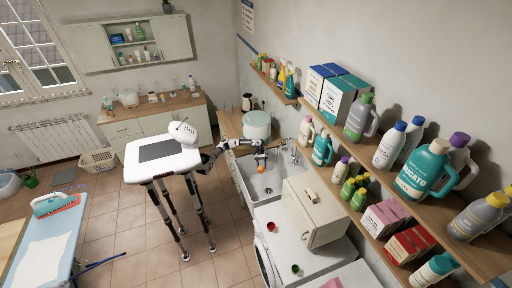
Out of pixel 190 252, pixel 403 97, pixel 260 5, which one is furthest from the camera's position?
pixel 190 252

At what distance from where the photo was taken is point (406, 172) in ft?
2.783

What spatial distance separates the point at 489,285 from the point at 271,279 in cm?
123.1

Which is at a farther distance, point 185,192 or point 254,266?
point 185,192

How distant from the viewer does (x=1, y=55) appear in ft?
8.169

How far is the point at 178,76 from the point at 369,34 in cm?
278.4

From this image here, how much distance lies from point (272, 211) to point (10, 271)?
1.815 meters

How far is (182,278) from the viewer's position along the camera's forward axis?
2.236m

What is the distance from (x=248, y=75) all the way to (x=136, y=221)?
234.9 cm

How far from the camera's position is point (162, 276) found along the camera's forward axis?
2.253 metres

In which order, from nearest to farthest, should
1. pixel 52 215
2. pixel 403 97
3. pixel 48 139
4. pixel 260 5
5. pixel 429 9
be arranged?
pixel 429 9, pixel 403 97, pixel 52 215, pixel 260 5, pixel 48 139

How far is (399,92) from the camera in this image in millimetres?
1018

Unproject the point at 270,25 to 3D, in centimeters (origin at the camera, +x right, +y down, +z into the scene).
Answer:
(13.5, -110.5, 209.8)

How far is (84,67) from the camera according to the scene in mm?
2627

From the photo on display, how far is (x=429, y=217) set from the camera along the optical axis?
81.9 centimetres

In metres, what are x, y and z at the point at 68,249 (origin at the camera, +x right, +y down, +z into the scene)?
(-1.327, 0.747, 1.592)

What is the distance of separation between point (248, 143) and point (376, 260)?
1275 mm

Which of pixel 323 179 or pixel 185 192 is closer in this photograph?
pixel 323 179

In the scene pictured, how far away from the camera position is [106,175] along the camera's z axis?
10.692 feet

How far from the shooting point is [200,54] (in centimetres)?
318.5

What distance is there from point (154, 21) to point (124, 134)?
1459 millimetres

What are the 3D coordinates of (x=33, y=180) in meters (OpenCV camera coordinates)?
(-3.051, 0.500, 3.084)

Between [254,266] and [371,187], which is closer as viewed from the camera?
[371,187]
